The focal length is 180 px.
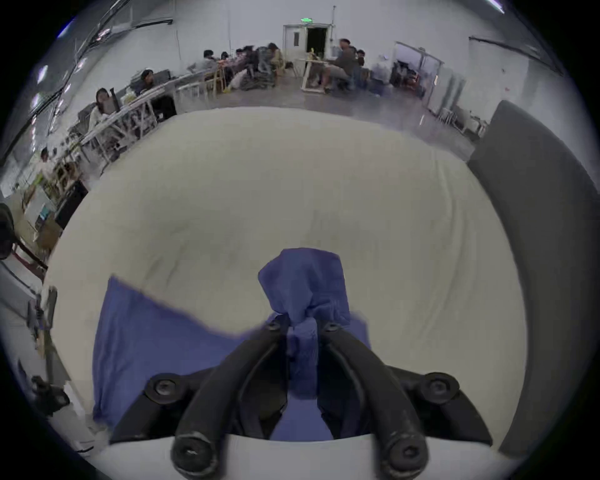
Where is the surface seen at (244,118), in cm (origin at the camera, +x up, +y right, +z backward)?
(57.6, -26.2, -68.4)

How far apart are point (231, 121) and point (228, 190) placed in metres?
0.52

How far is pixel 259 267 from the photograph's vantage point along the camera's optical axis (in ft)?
0.99

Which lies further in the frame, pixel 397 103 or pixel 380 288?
pixel 397 103

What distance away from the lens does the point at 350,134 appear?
2.029 feet

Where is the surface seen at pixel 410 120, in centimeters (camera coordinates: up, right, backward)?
(244.4, 225.7, -262.2)

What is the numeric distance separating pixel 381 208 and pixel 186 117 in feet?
3.93

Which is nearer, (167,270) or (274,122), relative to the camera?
(167,270)

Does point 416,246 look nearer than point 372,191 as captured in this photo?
Yes

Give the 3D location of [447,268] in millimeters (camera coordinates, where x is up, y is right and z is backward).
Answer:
(-63, 335, -310)

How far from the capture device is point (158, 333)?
218 mm

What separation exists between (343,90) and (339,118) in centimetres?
373.2

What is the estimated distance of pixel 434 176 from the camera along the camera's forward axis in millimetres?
511

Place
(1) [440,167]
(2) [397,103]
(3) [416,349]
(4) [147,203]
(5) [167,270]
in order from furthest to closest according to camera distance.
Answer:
1. (2) [397,103]
2. (1) [440,167]
3. (4) [147,203]
4. (5) [167,270]
5. (3) [416,349]

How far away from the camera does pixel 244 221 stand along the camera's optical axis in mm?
355

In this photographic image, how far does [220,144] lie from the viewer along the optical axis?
0.54 m

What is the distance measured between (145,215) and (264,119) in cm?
62.5

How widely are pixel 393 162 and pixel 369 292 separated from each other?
475 millimetres

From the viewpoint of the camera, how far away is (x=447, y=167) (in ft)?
1.89

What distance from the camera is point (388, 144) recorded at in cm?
60.3

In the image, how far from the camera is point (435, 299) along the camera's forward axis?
0.27m

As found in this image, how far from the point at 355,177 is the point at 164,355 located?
59.0cm

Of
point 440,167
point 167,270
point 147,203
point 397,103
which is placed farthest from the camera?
point 397,103
